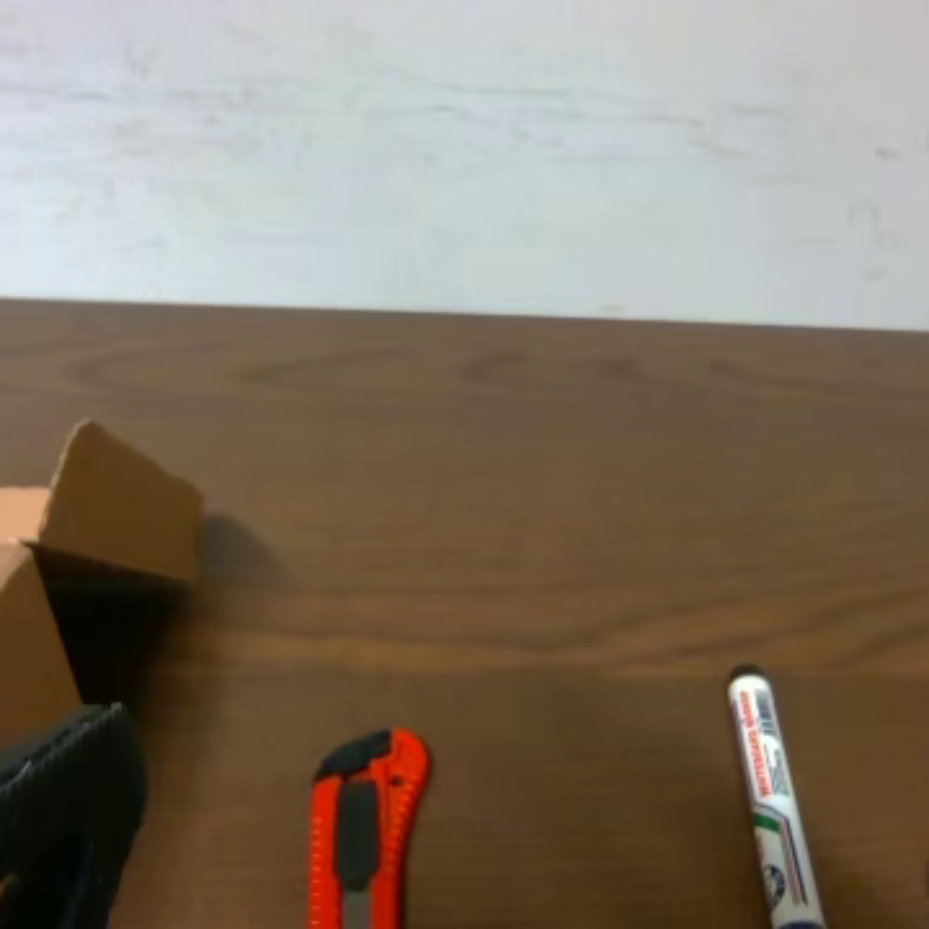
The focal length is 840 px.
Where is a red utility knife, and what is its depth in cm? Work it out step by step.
Pixel: (375, 772)
Edges: (314, 826), (410, 830)
Apparent size = sqrt((410 - 314)^2 + (830 - 826)^2) = 96 px
Real size: about 3.0 cm
Depth = focal length * real size / apparent size = 840 * 3.0 / 96 = 26.2 cm
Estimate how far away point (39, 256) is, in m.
0.576
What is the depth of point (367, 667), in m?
0.330
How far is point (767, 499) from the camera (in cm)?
44.7
